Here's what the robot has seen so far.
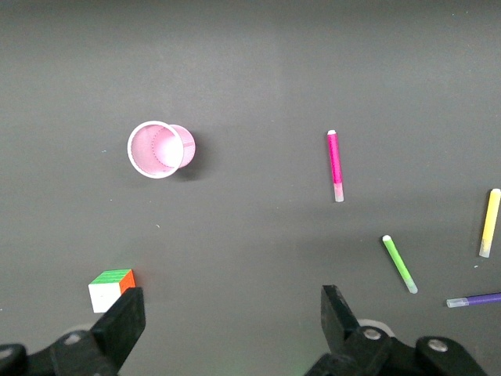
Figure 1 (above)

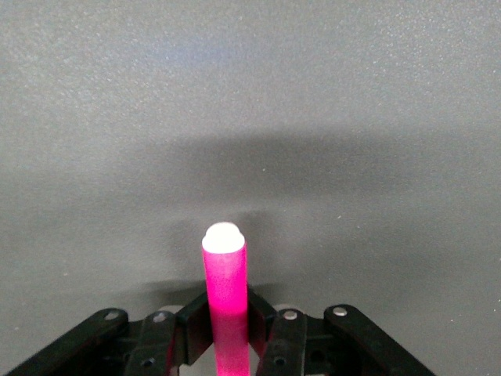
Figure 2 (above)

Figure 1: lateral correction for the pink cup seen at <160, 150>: Left.
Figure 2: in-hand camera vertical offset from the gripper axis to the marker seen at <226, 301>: Up by 26 mm.
